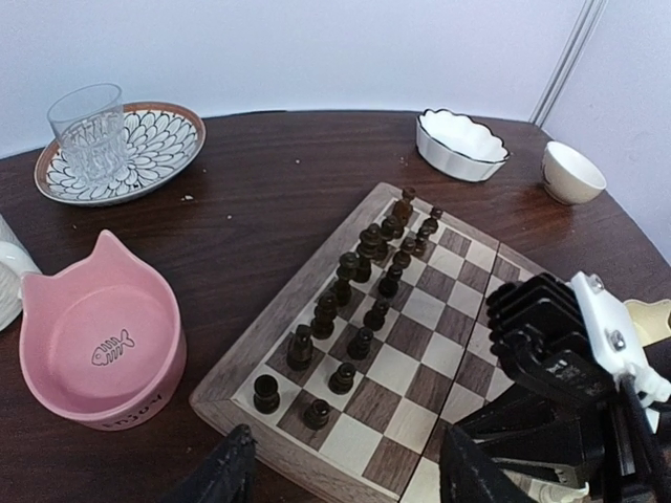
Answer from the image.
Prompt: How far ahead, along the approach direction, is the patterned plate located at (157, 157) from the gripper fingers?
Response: 0.314m

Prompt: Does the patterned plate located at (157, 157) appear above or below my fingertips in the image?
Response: above

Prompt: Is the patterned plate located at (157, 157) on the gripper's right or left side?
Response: left

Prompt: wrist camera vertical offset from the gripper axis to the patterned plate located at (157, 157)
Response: up 0.049m

